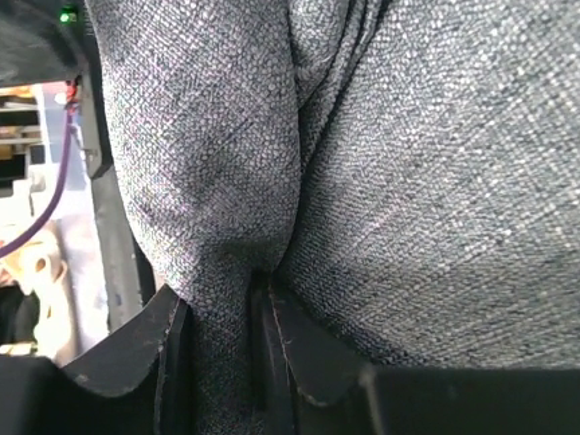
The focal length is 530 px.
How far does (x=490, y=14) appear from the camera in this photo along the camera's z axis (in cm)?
8.0

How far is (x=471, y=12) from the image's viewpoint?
3.26 inches

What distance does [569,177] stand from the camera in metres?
0.07

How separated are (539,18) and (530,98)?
0.01 metres

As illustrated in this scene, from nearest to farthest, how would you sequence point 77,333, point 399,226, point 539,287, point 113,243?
point 539,287 < point 399,226 < point 113,243 < point 77,333

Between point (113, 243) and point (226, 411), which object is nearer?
point (226, 411)

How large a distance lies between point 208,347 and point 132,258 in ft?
0.74

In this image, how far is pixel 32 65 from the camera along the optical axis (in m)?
0.10

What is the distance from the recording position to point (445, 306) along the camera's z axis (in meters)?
0.10

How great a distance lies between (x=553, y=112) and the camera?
74mm

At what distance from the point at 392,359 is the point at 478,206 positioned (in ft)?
0.13

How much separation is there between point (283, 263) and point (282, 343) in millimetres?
55

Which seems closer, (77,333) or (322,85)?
(322,85)

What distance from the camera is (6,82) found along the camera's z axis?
108 millimetres

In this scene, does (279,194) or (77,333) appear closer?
(279,194)

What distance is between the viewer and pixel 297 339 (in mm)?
92

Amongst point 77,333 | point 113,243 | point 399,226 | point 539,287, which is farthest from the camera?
point 77,333

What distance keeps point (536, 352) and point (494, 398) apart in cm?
5.2

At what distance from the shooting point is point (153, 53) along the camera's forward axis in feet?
0.35

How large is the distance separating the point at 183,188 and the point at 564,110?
0.07 m

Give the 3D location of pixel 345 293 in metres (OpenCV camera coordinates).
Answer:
(0.012, 0.017, 0.121)

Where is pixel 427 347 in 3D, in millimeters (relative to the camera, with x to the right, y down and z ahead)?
(25, 24, 100)

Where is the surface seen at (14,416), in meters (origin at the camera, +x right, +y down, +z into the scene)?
(-0.017, 0.012, 0.031)
